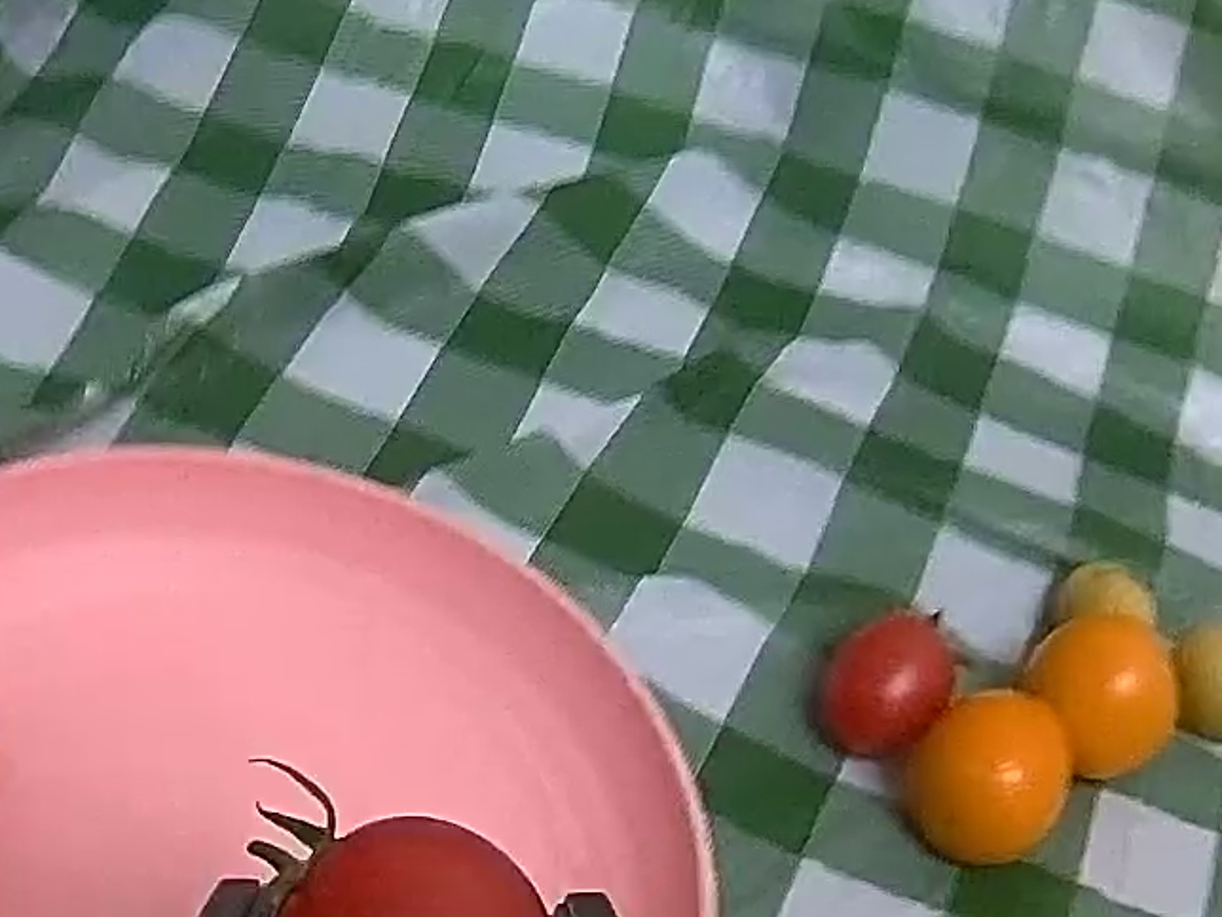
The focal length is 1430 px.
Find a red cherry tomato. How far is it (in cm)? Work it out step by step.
Location: (888, 674)
Edges: (831, 742), (938, 626)
Size in the image = sqrt((938 - 831)^2 + (742 - 626)^2) = 158 px
Real size ≈ 3.6 cm
Distance from the camera = focal length * real size / size in the image = 1430 * 3.6 / 158 = 32.6 cm
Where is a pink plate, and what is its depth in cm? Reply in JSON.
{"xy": [150, 623], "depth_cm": 29.9}
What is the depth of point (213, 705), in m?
0.288
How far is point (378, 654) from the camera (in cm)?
29.8
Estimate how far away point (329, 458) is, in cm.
35.3
